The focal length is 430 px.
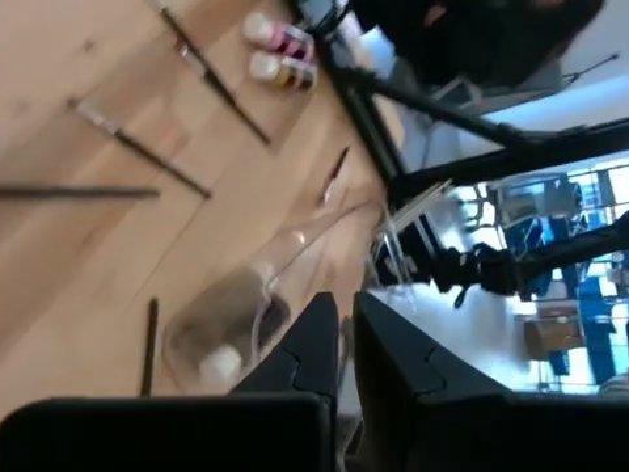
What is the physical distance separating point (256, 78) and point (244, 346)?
0.291 metres

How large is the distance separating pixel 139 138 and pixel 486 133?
1.593ft

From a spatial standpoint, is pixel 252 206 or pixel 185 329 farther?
pixel 252 206

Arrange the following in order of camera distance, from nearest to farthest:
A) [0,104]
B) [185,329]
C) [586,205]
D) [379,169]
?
[0,104] → [185,329] → [379,169] → [586,205]

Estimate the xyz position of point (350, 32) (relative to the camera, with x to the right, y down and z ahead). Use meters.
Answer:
(0.058, -0.333, 0.696)

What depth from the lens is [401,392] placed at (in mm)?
66

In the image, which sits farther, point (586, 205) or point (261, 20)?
point (586, 205)

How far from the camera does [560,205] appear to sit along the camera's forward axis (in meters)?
4.322

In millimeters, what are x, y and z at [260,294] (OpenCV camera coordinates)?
(-55, 59, 425)

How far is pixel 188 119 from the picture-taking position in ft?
1.247

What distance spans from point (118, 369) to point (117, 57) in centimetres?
23.6

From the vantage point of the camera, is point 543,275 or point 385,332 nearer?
point 385,332

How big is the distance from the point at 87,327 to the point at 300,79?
0.357 m

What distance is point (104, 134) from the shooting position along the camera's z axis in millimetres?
309

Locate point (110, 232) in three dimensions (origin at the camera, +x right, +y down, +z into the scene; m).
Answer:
(-0.147, -0.002, 0.301)

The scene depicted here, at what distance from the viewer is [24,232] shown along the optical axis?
25.4 centimetres

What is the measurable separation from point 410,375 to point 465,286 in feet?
2.745

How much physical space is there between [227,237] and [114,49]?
18.0 cm

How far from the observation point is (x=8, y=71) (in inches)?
10.23

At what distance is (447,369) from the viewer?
69mm

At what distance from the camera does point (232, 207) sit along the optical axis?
413mm

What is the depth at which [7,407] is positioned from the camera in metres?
0.232

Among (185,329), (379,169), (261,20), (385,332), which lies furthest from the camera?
(379,169)
